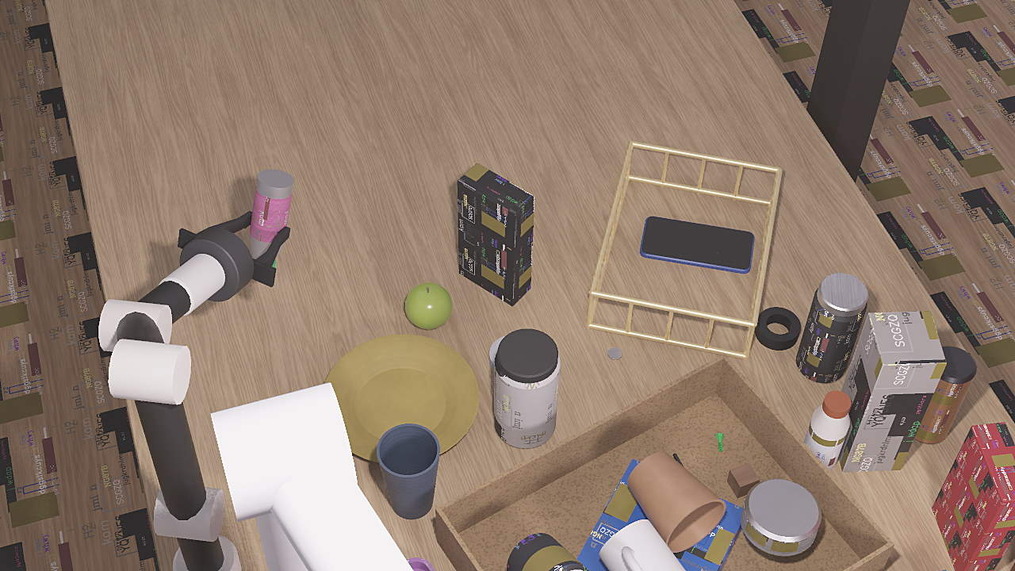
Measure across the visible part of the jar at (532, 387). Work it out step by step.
True span: about 7.2 cm
Edges: (494, 386), (557, 389)
Span in pixels = sqrt((557 - 494)^2 + (389 - 386)^2) = 63 px
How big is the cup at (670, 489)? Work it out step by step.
True span: about 11.2 cm
Edges: (646, 457), (705, 536)
Span in pixels = sqrt((705 - 646)^2 + (536 - 457)^2) = 99 px
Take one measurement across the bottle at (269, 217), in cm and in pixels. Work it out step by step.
True span: about 9.9 cm
Edges: (265, 251), (277, 169)
Span in pixels = sqrt((277 - 265)^2 + (251 - 169)^2) = 83 px
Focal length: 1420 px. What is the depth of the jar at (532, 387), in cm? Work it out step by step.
Distance from the camera = focal length * true span / span in pixels = 1420 * 7.2 / 63 = 162.3 cm
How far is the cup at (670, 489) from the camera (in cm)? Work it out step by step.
Distance from the camera = focal length * true span / span in pixels = 1420 * 11.2 / 99 = 160.6 cm
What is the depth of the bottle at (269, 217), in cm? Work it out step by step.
Distance from the camera = focal length * true span / span in pixels = 1420 * 9.9 / 83 = 169.4 cm
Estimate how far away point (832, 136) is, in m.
2.71
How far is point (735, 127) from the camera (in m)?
2.04
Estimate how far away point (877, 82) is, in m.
2.62
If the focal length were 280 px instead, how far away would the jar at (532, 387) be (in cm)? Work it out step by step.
Distance from the camera = focal length * true span / span in pixels = 280 * 7.2 / 63 = 32.0 cm
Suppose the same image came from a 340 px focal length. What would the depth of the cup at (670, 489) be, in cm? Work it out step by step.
Distance from the camera = focal length * true span / span in pixels = 340 * 11.2 / 99 = 38.5 cm
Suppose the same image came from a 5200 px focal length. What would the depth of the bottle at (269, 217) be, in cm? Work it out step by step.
Distance from the camera = focal length * true span / span in pixels = 5200 * 9.9 / 83 = 620.2 cm
